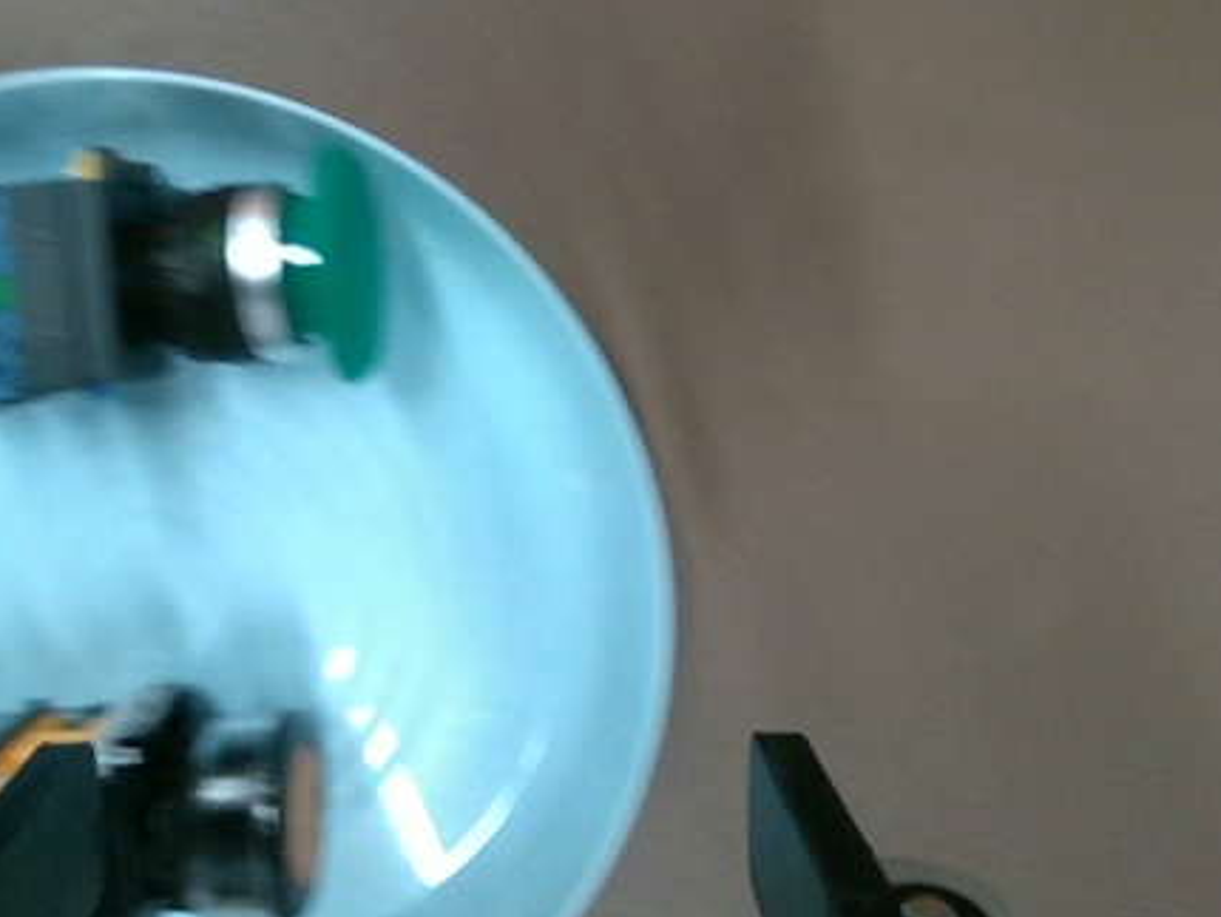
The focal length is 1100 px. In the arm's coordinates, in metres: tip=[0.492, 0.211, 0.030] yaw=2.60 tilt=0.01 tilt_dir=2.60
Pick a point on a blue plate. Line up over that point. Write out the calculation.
Blue plate: pixel (418, 557)
Where the gripper would land: (442, 666)
Error right in the image ≈ -0.003 m
Error up in the image ≈ 0.020 m
Image right, in the arm's axes = (cos(yaw), sin(yaw)) = (cos(2.60), sin(2.60)) = (-0.857, 0.516)
Image up, in the arm's axes = (-sin(yaw), cos(yaw)) = (-0.516, -0.857)
Move = error right × image right + error up × image up = -0.003 × (-0.857, 0.516) + 0.020 × (-0.516, -0.857) = (-0.008, -0.019) m
Goal = tip + move = (0.492, 0.211) + (-0.008, -0.019) = (0.484, 0.192) m
Length of the move = √((-0.008)² + (-0.019)²) = 0.021 m
Already lined up (within 0.02 m)? 0.021 ≥ 0.02, so no
